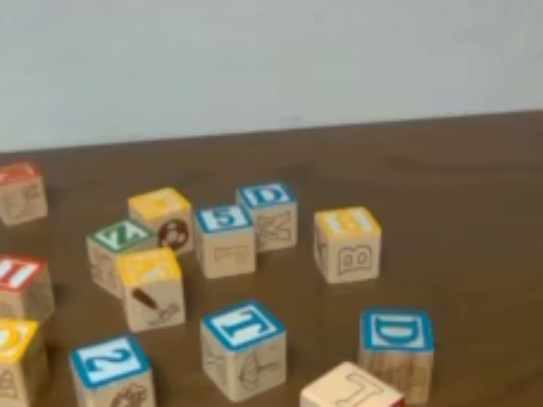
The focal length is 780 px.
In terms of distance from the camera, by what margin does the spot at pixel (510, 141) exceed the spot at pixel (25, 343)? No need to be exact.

Depth difference is 26 cm.

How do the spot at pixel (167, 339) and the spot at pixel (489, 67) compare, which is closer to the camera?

Closer: the spot at pixel (167, 339)

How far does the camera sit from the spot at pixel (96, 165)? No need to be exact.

It's roughly 58 cm from the lens.

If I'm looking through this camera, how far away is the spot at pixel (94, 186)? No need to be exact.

Close to 55 cm.

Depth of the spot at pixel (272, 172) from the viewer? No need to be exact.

Maybe 56 cm.

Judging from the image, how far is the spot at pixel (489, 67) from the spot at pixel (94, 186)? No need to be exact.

I get 33 cm.

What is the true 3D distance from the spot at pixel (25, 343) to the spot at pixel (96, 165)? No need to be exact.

That's roughly 26 cm.

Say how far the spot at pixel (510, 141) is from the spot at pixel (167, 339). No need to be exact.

About 33 cm, straight-line.

